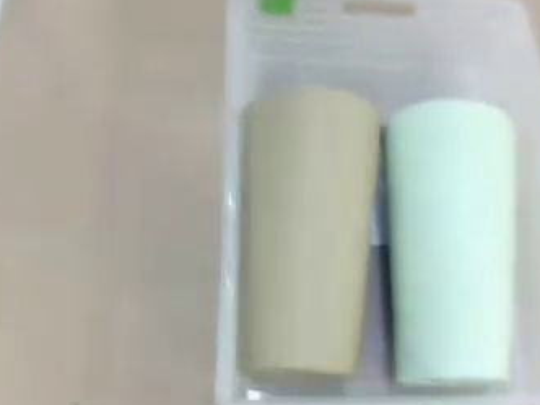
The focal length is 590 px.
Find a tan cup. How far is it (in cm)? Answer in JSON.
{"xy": [306, 231], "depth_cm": 30.3}
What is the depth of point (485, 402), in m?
0.330
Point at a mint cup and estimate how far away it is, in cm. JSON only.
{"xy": [448, 238], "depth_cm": 31.1}
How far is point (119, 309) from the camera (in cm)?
36.8
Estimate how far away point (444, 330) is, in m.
0.302
